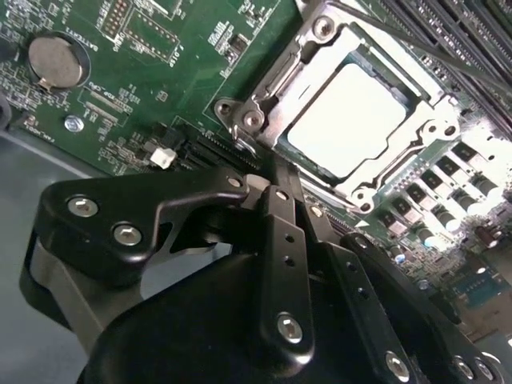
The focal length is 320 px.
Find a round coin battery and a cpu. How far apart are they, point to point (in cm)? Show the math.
Round coin battery: at (55, 60), depth ~ 12.6 cm
Cpu: at (352, 120), depth ~ 14.3 cm
Offset across the image ~ 12.6 cm
Depth offset = 14.3 - 12.6 = 1.7 cm
Total distance = sqrt(offset across the image**2 + depth offset**2) = sqrt(12.6**2 + 1.7**2) = 12.7 cm
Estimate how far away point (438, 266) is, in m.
0.21
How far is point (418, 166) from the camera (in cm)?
16.6
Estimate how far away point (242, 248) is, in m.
0.11
